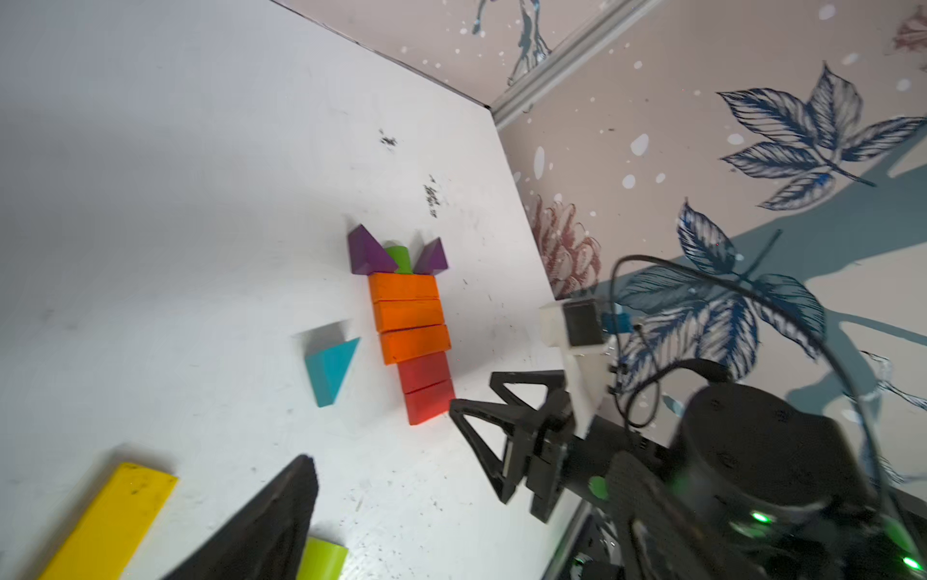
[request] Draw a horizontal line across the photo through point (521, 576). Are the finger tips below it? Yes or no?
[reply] no
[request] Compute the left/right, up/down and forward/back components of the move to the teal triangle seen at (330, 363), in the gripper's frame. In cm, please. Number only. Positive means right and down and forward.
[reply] (-10.6, 8.4, 14.5)
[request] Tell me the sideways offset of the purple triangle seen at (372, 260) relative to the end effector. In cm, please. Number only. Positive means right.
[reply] -9.0
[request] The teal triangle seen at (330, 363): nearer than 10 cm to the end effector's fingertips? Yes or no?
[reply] no
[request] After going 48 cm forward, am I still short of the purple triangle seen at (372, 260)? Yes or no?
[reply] no
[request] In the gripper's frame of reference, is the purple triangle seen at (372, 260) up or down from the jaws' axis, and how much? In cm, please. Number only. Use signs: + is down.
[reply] 4.0
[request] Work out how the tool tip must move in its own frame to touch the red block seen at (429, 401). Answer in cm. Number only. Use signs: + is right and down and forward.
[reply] (-3.3, 17.2, 19.3)
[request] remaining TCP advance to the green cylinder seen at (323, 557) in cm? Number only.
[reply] 6.3
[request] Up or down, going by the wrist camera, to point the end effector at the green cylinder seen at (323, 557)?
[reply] down
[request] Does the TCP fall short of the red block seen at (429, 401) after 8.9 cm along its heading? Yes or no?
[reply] yes
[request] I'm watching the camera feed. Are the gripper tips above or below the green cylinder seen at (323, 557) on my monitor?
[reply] above
